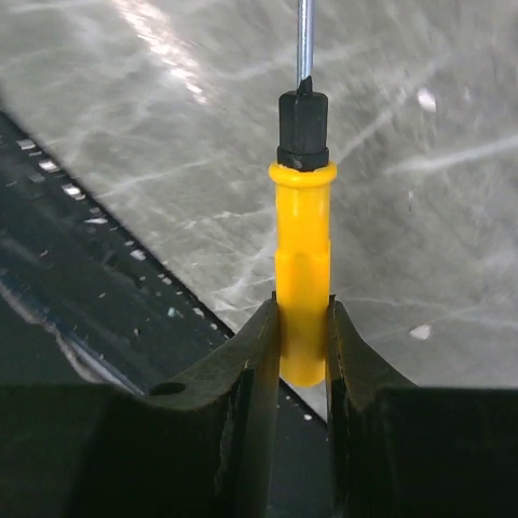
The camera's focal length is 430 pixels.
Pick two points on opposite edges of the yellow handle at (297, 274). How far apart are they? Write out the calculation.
True size ≈ 1.6 cm
Endpoints: (275, 274), (329, 274)
Apparent size = 329 − 275 = 54 px
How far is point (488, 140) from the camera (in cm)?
17.1
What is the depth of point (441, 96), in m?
0.165
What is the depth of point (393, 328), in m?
0.207
